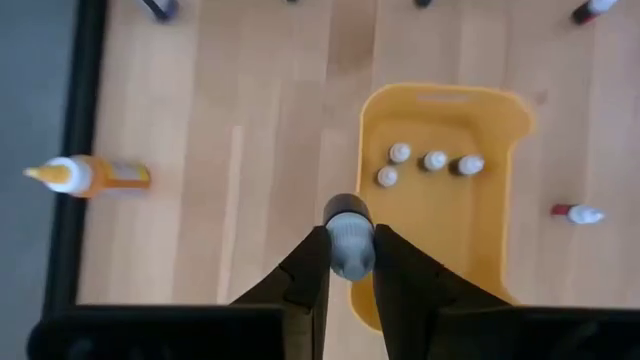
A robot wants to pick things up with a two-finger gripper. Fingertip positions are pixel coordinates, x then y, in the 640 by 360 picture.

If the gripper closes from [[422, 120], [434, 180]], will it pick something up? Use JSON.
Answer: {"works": false, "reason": "blocked"}

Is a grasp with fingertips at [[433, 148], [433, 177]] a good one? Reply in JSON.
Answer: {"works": true}

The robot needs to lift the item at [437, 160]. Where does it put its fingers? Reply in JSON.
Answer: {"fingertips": [[420, 144], [433, 180]]}

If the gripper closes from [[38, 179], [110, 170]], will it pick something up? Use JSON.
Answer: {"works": true}

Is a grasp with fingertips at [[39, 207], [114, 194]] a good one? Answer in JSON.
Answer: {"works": false, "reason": "slips"}

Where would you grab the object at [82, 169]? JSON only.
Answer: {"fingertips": [[43, 149], [107, 195]]}

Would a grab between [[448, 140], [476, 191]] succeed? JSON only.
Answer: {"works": true}

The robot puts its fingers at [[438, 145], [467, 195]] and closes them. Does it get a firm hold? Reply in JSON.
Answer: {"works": false, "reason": "blocked"}

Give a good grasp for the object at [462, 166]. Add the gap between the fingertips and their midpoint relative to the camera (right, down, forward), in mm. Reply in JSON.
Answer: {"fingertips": [[456, 149], [464, 185]], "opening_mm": 38, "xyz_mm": [140, -16, 328]}

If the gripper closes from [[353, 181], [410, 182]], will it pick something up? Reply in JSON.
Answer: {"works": true}

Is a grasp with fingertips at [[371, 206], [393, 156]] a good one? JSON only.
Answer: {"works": false, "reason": "blocked"}

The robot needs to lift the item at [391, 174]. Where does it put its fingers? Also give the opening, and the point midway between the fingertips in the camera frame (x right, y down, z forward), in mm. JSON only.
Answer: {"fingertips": [[360, 180], [404, 180]], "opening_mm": 46, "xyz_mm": [61, -3, 330]}

